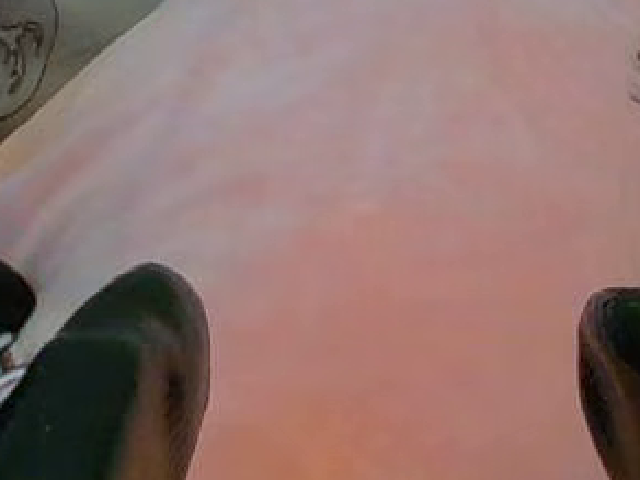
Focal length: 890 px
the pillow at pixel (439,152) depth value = 22.4 centimeters
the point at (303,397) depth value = 16.2 centimeters
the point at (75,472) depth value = 6.6 centimeters
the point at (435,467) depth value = 15.7 centimeters
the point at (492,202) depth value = 21.3 centimeters
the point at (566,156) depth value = 23.7 centimeters
